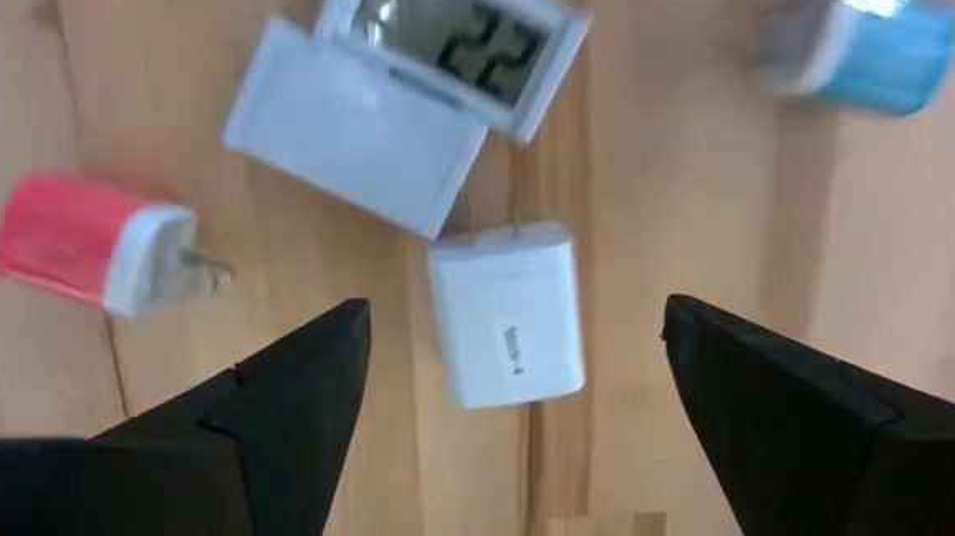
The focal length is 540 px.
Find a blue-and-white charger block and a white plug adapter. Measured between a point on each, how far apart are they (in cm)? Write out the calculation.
Blue-and-white charger block: at (863, 40), depth ≈ 13.0 cm
White plug adapter: at (502, 270), depth ≈ 14.2 cm
Offset across the image ≈ 10.4 cm
Depth offset = 14.2 − 13.0 = 1.2 cm
Distance = √(offset across the image² + depth offset²) = √(10.4² + 1.2²) = 10.5 cm
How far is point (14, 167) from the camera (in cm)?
15.8
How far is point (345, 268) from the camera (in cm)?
17.0
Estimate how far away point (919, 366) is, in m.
0.186
